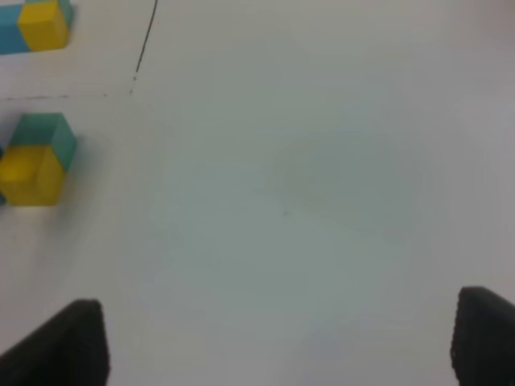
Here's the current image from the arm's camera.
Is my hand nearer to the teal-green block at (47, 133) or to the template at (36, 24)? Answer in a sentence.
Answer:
Measured against the teal-green block at (47, 133) and the template at (36, 24), the gripper tips sit closer to the teal-green block.
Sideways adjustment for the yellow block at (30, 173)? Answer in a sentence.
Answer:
Measured sideways from the fingers, the position of the yellow block at (30, 173) is 16 centimetres left.
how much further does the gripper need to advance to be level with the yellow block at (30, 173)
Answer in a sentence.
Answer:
The gripper's remaining advance to be level with the yellow block at (30, 173) is 23 centimetres.
